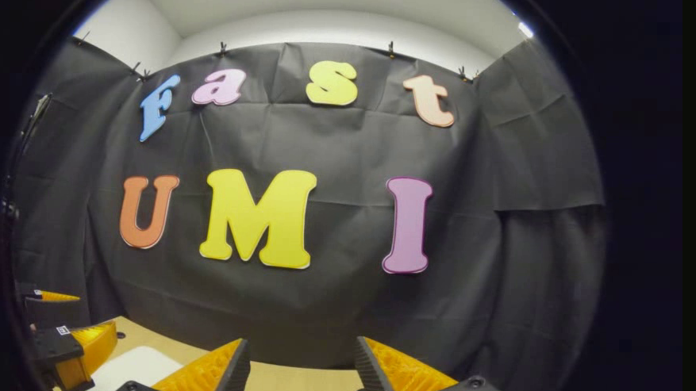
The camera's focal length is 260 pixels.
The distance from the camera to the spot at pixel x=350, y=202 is 77.3 cm.
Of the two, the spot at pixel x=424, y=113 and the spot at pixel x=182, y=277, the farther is the spot at pixel x=424, y=113.
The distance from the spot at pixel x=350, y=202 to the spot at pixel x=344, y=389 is 62.9 cm.
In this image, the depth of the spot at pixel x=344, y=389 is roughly 55.1 cm.
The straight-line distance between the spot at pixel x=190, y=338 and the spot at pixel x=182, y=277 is 25.4 cm.
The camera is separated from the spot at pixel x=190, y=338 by 64.5 cm.
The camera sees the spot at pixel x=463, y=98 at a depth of 105.9 cm.
